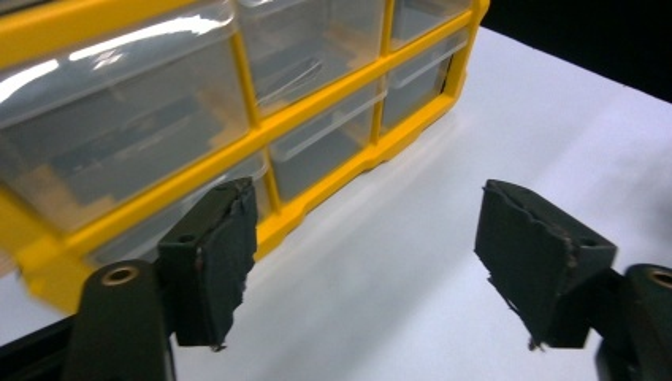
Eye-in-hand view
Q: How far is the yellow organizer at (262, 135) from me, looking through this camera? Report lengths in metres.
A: 0.220 m.
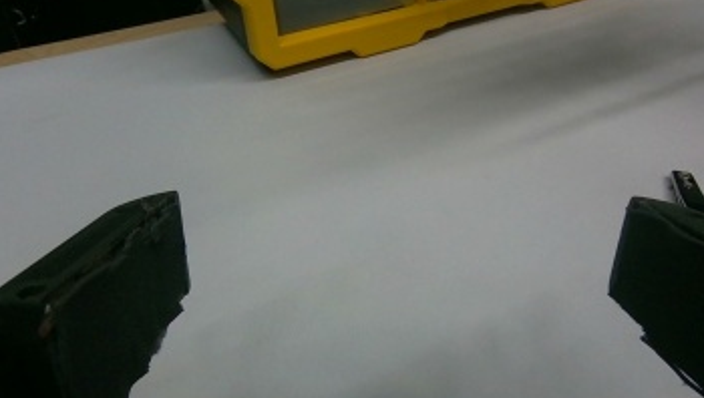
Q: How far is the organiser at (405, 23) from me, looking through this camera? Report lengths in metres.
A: 0.324 m.
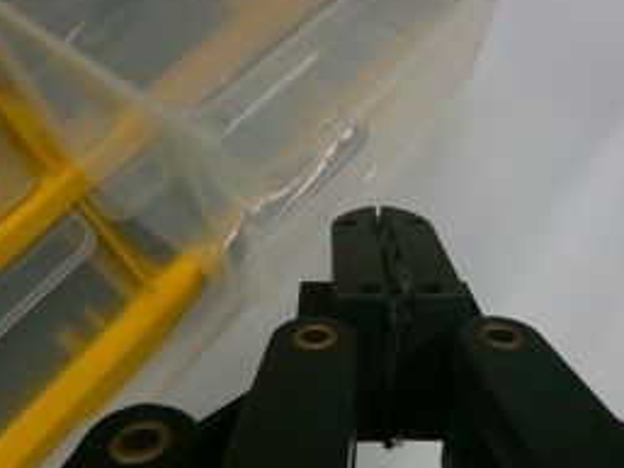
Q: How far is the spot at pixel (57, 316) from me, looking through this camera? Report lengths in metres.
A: 0.208 m.
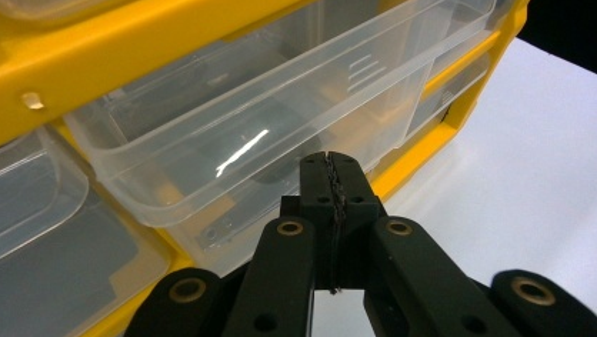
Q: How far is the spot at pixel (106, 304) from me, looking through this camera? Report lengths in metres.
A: 0.114 m.
